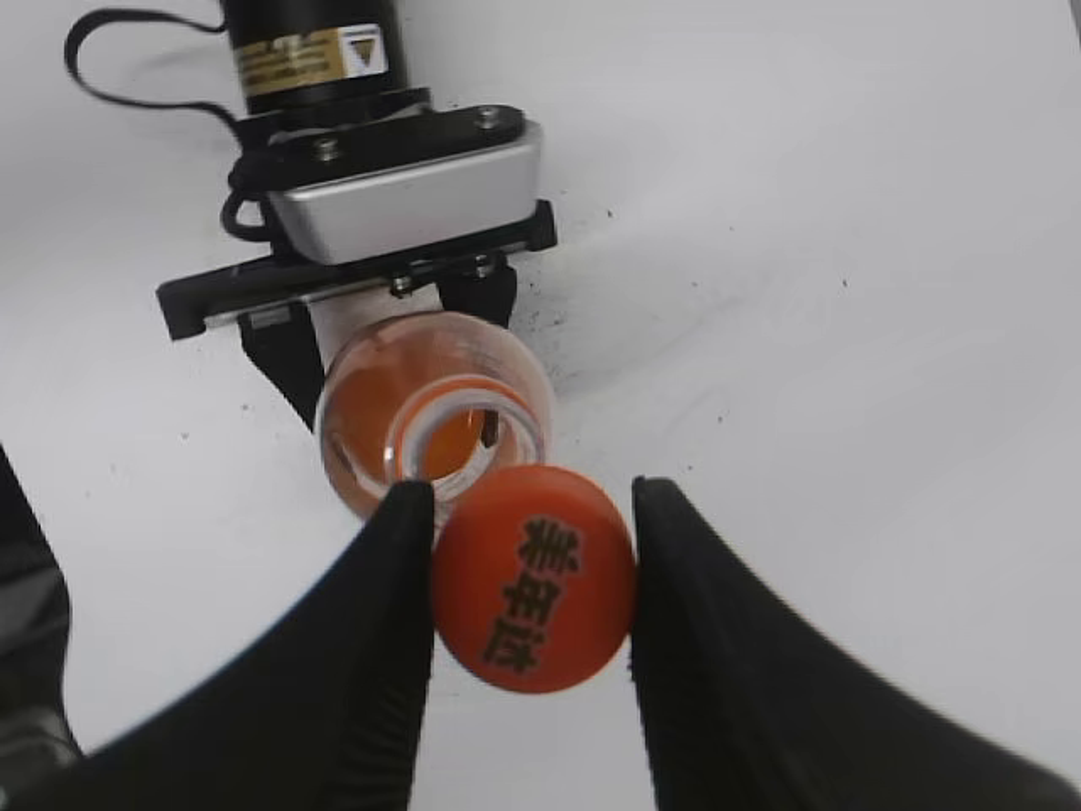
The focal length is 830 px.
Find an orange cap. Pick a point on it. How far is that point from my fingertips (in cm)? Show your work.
Where the fingertips would meet: pixel (536, 547), depth ≈ 12.1 cm
Orange cap: pixel (534, 578), depth ≈ 10.9 cm
Ahead = object depth - fingertip depth = 10.9 - 12.1 = -1.2 cm
Right of the fingertips ≈ 0.0 cm
Down from the fingertips ≈ 0.2 cm
Total distance = sqrt(ahead^2 + right^2 + down^2) = sqrt((-1.2)^2 + 0.0^2 + 0.2^2) = 1.2 cm
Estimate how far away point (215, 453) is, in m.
0.364
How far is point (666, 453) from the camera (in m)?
0.406
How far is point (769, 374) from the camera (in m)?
0.414
